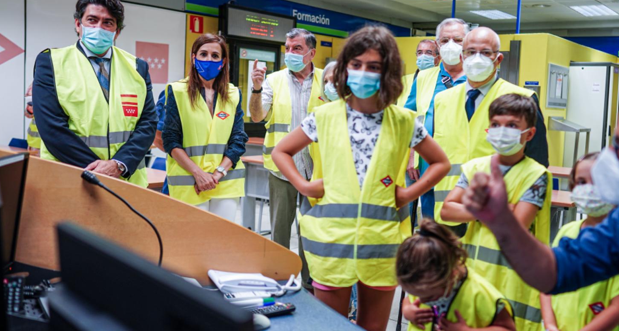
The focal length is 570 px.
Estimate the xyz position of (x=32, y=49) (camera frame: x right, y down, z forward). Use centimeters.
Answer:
(-268, -112, 549)

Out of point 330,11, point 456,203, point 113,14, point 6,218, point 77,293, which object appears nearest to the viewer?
point 77,293

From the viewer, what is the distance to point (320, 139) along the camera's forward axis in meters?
1.88

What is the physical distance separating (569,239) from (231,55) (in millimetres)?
6637

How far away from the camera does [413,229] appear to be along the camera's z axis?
3345mm

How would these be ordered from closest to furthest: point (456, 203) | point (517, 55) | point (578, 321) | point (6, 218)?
1. point (6, 218)
2. point (578, 321)
3. point (456, 203)
4. point (517, 55)

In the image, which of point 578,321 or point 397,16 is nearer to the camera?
point 578,321

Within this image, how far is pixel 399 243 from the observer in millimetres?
1781

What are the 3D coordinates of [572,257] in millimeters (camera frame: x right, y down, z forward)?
(517, 181, 1144)

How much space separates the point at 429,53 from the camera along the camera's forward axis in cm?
401

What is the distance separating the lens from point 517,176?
1981mm

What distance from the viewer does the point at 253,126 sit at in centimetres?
776

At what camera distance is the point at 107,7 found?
2389 mm

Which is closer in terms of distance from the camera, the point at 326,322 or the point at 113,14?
the point at 326,322

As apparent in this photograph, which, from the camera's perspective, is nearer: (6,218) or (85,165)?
(6,218)

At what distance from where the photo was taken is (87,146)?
7.46ft

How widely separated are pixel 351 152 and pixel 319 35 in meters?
7.70

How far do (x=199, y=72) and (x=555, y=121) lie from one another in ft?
18.8

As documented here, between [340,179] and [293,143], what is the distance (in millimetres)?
238

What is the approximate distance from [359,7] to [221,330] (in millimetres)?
9943

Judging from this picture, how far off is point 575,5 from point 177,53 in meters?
6.75

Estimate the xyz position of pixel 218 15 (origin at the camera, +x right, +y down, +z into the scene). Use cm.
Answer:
(-117, -192, 732)

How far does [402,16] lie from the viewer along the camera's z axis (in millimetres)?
11137
